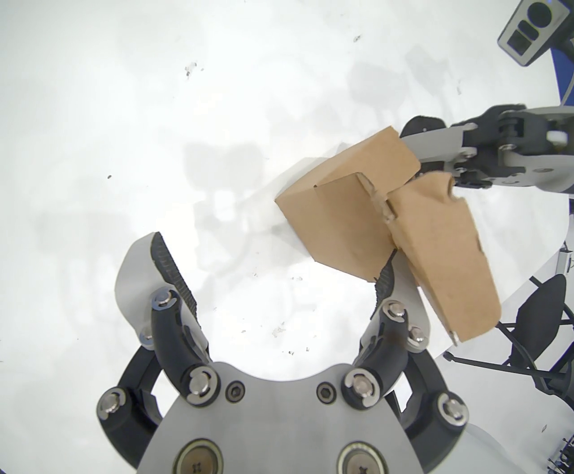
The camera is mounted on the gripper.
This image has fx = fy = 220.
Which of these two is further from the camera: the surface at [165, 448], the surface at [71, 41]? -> It's the surface at [71, 41].
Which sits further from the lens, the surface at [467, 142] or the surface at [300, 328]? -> The farther one is the surface at [300, 328].
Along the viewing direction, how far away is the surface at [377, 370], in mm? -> It's 65 mm away.
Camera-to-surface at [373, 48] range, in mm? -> Roughly 218 mm.
